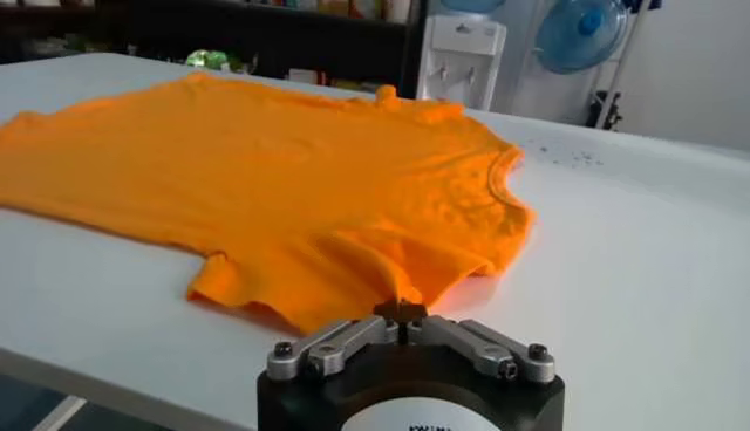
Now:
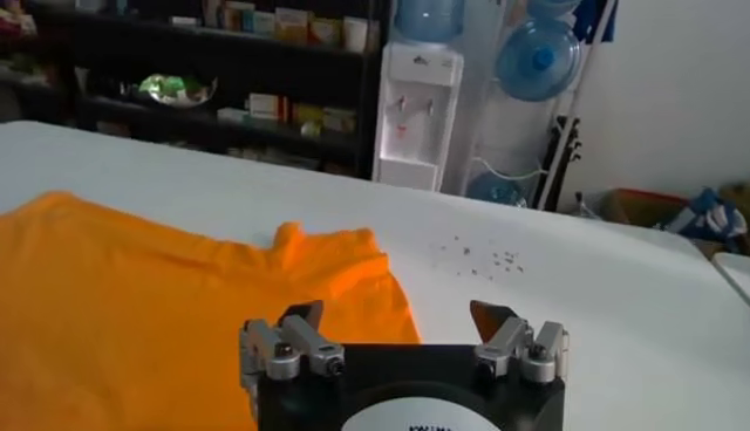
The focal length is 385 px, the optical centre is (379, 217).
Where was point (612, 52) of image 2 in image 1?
[656, 29]
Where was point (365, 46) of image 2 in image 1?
[407, 17]
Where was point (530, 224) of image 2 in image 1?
[599, 137]
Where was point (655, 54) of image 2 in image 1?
[703, 25]
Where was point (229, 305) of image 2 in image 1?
[333, 166]
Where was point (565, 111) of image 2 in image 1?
[606, 86]
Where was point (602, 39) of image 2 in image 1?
[650, 6]
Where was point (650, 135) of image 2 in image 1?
[694, 111]
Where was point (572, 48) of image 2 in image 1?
[619, 16]
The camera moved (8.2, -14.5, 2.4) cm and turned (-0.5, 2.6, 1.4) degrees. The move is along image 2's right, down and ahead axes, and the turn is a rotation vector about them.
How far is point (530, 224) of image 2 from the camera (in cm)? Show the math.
Match in image 1: (599, 137)
Lens distortion: small
Without the rotation = (599, 137) rotated by (0.5, -2.6, -1.4) degrees = (575, 130)
Disparity in y = 130 − 224 = -94 px
Pixels from centre = 130 − 217 = -87 px
Depth = (focal length × move down − pixels from centre × move ahead) / disparity = (385 × (-14.5) − (-87) × 2.4) / (-94) = (-5582.5 − (-208.8)) / (-94) = -5373.7 / (-94) = 57.2 cm
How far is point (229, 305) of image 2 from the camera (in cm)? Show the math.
Match in image 1: (333, 166)
Lens distortion: small
Without the rotation = (333, 166) rotated by (0.5, -2.6, -1.4) degrees = (314, 164)
Disparity in y = 164 − 305 = -141 px
Pixels from centre = 164 − 217 = -53 px
Depth = (focal length × move down − pixels from centre × move ahead) / disparity = (385 × (-14.5) − (-53) × 2.4) / (-141) = (-5582.5 − (-127.2)) / (-141) = -5455.3 / (-141) = 38.7 cm
